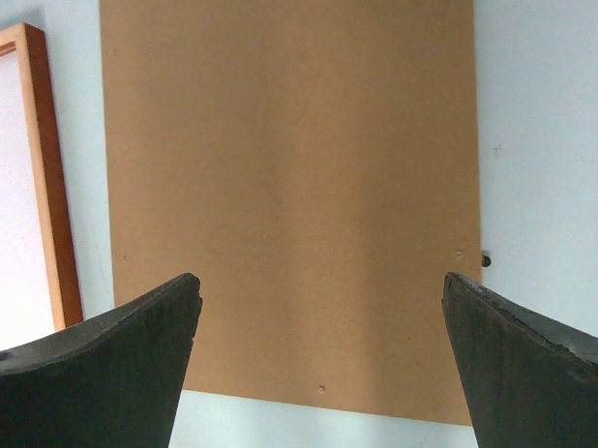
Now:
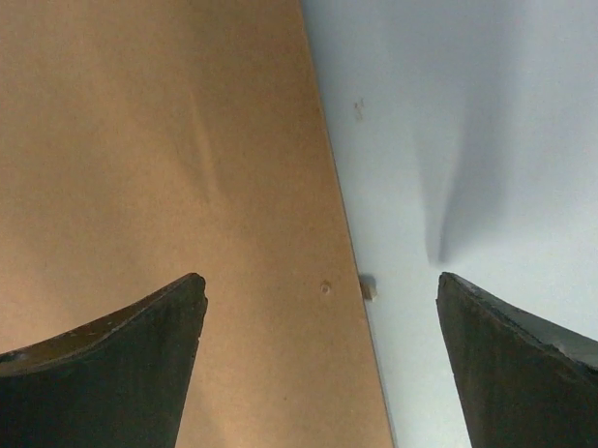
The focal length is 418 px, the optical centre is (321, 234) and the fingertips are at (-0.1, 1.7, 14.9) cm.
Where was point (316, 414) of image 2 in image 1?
[430, 352]
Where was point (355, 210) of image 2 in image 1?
[487, 210]
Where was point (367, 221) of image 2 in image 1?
[493, 216]
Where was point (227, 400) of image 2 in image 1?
[360, 339]
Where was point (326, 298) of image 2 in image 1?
[458, 261]
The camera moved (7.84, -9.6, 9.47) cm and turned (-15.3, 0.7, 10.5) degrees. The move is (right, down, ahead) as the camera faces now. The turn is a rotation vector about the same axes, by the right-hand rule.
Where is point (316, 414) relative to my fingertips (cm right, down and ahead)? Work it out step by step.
In image 1: (430, 352)
Lens distortion: small
Without the rotation = (430, 352) rotated by (15.3, -0.7, -10.5) degrees = (430, 217)
Parallax in y = 217 - 414 = -197 px
Pixels from centre = 217 - 234 = -17 px
Depth = (focal length * move down - pixels from centre * move ahead) / parallax = (418 * (-9.6) - (-17) * 9.47) / (-197) = (-4012.8 - (-160.99)) / (-197) = -3851.81 / (-197) = 19.6 cm
Right of the camera = (x - centre x) * depth / focal length = (316 - 321) * 19.6 / 418 = -0.2 cm
Down from the camera = (y - centre y) * depth / focal length = (414 - 234) * 19.6 / 418 = 8.4 cm
From the fingertips = (right, down, depth) - fingertips = (-0.2, 8.4, 19.6) - (-0.1, 1.7, 14.9) = (-0.1, 6.7, 4.7) cm
Between the fingers? no
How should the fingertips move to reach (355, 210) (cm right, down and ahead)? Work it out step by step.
In image 1: (487, 210)
Lens distortion: small
Without the rotation = (487, 210) rotated by (15.3, -0.7, -10.5) degrees = (473, 62)
Parallax in y = 62 - 210 = -148 px
Pixels from centre = 62 - 234 = -172 px
Depth = (focal length * move down - pixels from centre * move ahead) / parallax = (418 * (-9.6) - (-172) * 9.47) / (-148) = (-4012.8 - (-1628.84)) / (-148) = -2383.96 / (-148) = 16.1 cm
Right of the camera = (x - centre x) * depth / focal length = (355 - 321) * 16.1 / 418 = 1.3 cm
Down from the camera = (y - centre y) * depth / focal length = (210 - 234) * 16.1 / 418 = -0.9 cm
From the fingertips = (right, down, depth) - fingertips = (1.3, -0.9, 16.1) - (-0.1, 1.7, 14.9) = (1.4, -2.6, 1.2) cm
Between the fingers? no
